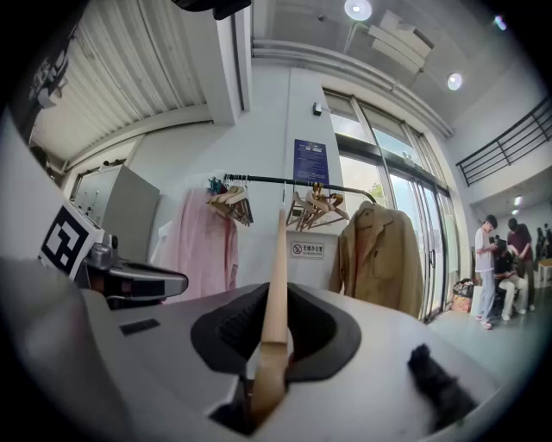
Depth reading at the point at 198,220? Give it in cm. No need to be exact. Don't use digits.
forty-one centimetres

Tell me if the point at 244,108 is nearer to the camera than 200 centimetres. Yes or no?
yes

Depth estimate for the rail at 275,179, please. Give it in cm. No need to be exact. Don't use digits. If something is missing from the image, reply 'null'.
sixty-five centimetres

